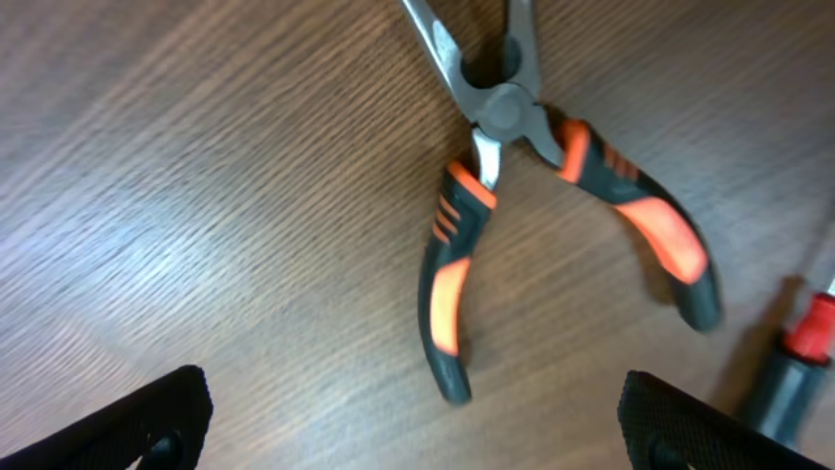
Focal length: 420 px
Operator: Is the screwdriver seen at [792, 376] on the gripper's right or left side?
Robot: Hmm, right.
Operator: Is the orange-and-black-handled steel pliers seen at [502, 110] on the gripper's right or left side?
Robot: Hmm, right.
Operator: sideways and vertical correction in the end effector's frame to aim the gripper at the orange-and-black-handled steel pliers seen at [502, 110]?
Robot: Shift 2.5 cm right and 5.3 cm up.
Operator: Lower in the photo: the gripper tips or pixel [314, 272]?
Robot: In the photo, the gripper tips appear lower than pixel [314, 272].
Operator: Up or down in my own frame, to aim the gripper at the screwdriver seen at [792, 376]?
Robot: You'd move down.
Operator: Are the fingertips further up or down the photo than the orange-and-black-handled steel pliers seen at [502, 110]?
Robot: In the photo, the fingertips appear further down.
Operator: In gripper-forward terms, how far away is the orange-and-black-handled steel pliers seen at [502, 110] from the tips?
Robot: 5.1 cm along the approach axis.
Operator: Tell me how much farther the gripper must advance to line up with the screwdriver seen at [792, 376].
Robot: 5.0 cm along the approach axis.
